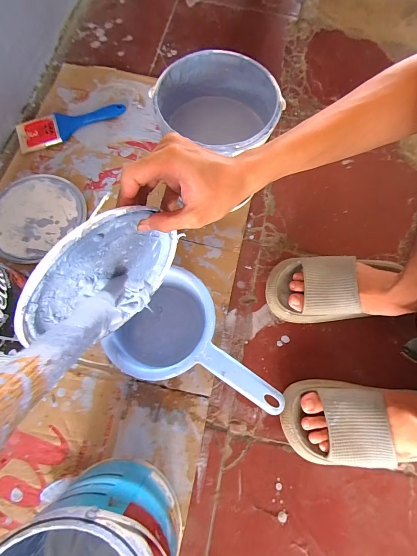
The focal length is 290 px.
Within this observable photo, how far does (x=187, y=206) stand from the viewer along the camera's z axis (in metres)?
0.27

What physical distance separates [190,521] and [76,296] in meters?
0.37

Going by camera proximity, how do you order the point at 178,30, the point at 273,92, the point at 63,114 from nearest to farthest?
the point at 273,92
the point at 63,114
the point at 178,30

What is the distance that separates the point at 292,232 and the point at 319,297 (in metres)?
0.14

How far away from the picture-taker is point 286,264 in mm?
499

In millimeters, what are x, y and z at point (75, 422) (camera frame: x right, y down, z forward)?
(-204, 222, 459)

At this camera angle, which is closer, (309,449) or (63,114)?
(309,449)

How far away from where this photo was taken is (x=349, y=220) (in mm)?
563

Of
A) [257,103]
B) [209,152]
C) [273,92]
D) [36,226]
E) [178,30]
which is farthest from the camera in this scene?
[178,30]

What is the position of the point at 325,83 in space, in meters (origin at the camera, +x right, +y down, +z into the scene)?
(0.272, -0.450, 0.652)

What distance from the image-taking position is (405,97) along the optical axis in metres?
0.27

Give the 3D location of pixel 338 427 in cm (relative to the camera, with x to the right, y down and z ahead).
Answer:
(18.0, 20.6, 40.5)

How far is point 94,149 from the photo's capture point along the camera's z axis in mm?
585

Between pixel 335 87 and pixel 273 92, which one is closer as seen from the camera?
pixel 273 92

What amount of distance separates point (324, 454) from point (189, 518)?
0.698 feet

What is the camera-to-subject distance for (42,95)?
622mm

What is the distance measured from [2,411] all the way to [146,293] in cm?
28.0

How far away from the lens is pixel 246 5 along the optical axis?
0.71 metres

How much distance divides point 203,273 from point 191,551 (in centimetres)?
40.1

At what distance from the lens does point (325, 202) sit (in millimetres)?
567

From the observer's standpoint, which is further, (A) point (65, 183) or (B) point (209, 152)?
(A) point (65, 183)

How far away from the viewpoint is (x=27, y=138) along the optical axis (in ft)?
1.90

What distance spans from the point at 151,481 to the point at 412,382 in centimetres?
42.4
